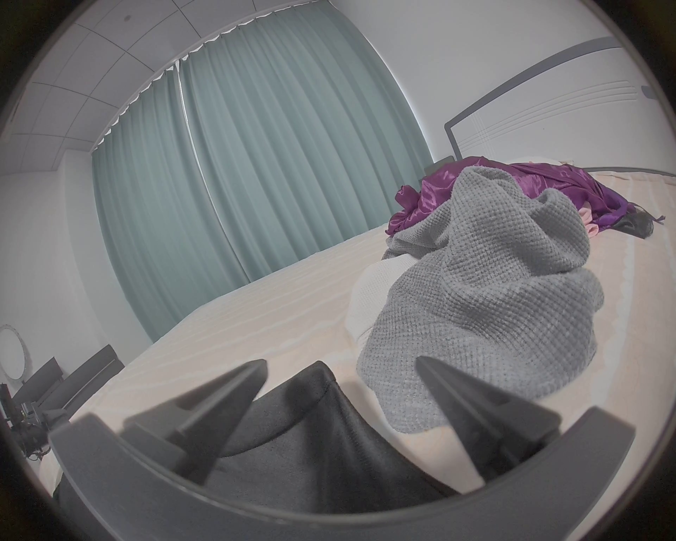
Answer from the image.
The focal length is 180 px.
1. the spot at <357, 184> vs the spot at <494, 302>, which is further away
[A] the spot at <494, 302>
[B] the spot at <357, 184>
B
2. What depth does the camera see the spot at <450, 293> at?
[A] 0.046 m
[B] 0.024 m
[C] 0.013 m
[D] 0.087 m
D
3. Can you tell how far the spot at <362, 328> is from the camera?
[A] 0.083 m
[B] 0.165 m
B
4. What distance separates the spot at <394, 124> from the camera?
[A] 2.010 m
[B] 1.173 m
[C] 3.442 m
[D] 5.894 m
B
